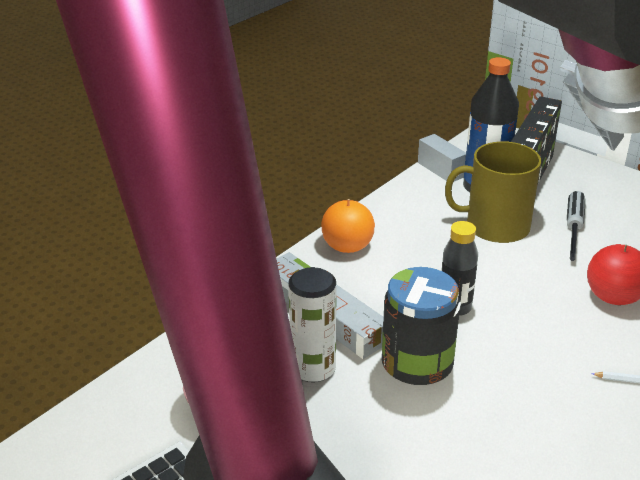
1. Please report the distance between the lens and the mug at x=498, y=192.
48.7 inches
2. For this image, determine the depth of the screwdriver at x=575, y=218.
50.9 inches
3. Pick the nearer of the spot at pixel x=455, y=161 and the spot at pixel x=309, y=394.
The spot at pixel x=309, y=394
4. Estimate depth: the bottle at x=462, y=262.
43.6 inches
